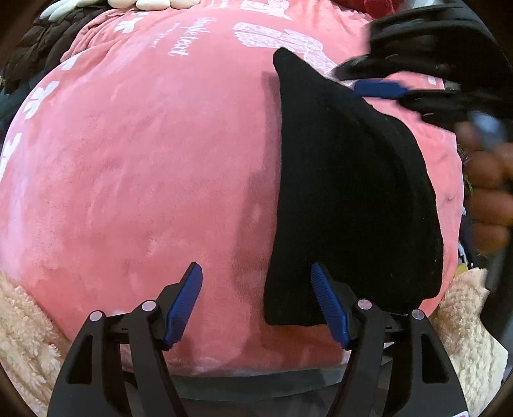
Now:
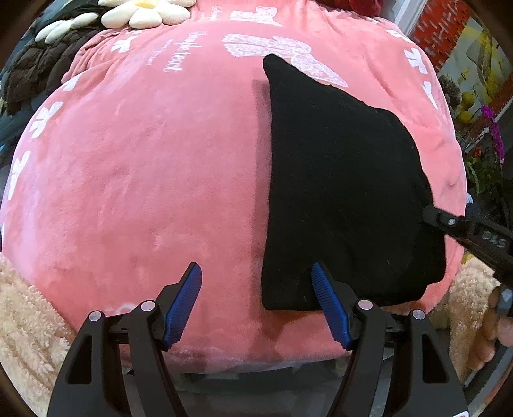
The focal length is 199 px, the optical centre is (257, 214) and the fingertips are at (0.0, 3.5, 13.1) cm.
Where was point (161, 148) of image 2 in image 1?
[160, 142]
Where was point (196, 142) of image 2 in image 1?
[199, 139]
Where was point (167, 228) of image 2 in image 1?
[164, 232]
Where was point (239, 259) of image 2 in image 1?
[242, 269]
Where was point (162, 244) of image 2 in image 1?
[158, 250]
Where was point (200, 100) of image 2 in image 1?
[206, 91]
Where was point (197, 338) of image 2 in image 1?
[192, 349]
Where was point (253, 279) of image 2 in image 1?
[255, 291]
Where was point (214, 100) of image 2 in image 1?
[221, 92]
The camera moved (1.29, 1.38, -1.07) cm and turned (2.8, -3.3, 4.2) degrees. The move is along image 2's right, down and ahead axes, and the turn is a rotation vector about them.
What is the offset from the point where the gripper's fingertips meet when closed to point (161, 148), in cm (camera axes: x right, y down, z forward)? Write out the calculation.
In image 1: (160, 142)
Lens distortion: significant, but it mostly cancels in the depth
With the camera's turn undone = (160, 142) rotated by (-2.8, 3.3, -4.2) degrees = (171, 161)
Shift in y = 161 - 148 = 13 px
Pixels from centre = 161 - 214 = -53 px
Depth = (focal length * move down - pixels from centre * move ahead) / shift = (199 * 1.38 - (-53) * (-1.07)) / 13 = (274.62 - 56.71) / 13 = 217.91 / 13 = 16.8 cm
Right of the camera ≈ -9.2 cm
Down from the camera ≈ -6.3 cm
From the fingertips = (right, down, depth) - fingertips = (-9.2, -6.3, 16.8) - (0.0, 3.5, 13.1) = (-9.2, -9.8, 3.7) cm
Would closing now pinch that exact spot? no
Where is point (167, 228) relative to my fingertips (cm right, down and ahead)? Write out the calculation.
In image 1: (164, 232)
Lens distortion: small
With the camera's turn undone = (164, 232) rotated by (-2.8, 3.3, -4.2) degrees = (179, 248)
Shift in y = 248 - 228 = 20 px
Pixels from centre = 248 - 214 = 34 px
Depth = (focal length * move down - pixels from centre * move ahead) / shift = (199 * 1.38 - 34 * (-1.07)) / 20 = (274.62 - (-36.38)) / 20 = 311 / 20 = 15.6 cm
Right of the camera ≈ -7.6 cm
Down from the camera ≈ 1.2 cm
From the fingertips = (right, down, depth) - fingertips = (-7.6, 1.2, 15.6) - (0.0, 3.5, 13.1) = (-7.6, -2.3, 2.5) cm
Would closing now pinch that exact spot? no
